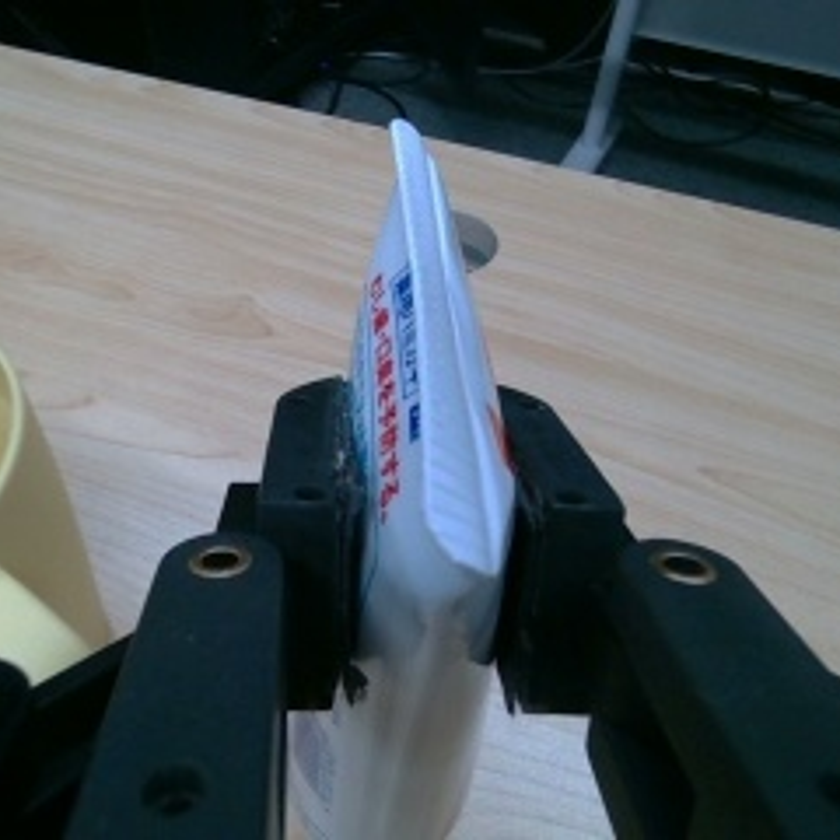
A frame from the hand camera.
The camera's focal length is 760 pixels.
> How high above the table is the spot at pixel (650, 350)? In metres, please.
Its height is 0.000 m.
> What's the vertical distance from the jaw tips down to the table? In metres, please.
The drop is 0.128 m.
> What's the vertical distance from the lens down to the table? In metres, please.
It's 0.218 m up.
